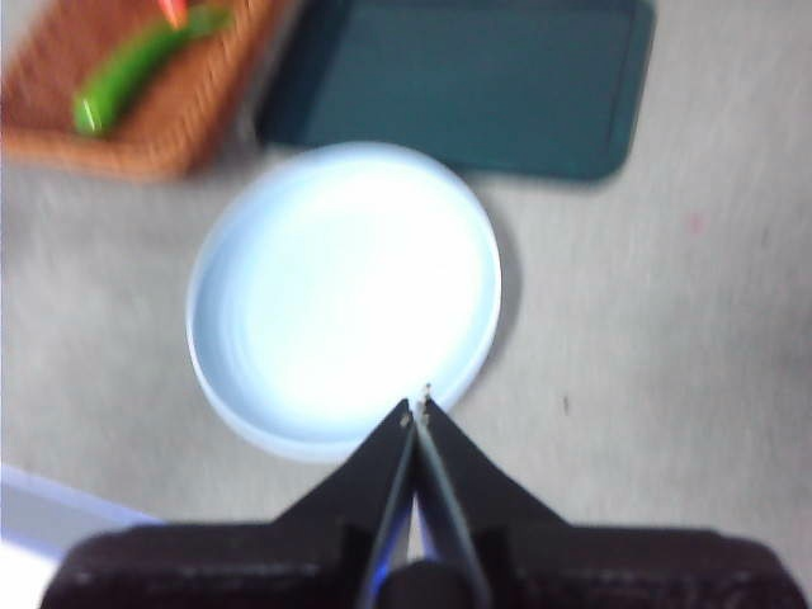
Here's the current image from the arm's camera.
Q: To nudge the pepper at (105, 95) with the gripper, which way should the gripper head, right or left, from the camera's view?
A: left
Q: The pepper at (105, 95) would fall on which page of a book spread, left or right, if the image is printed as-is?
A: left
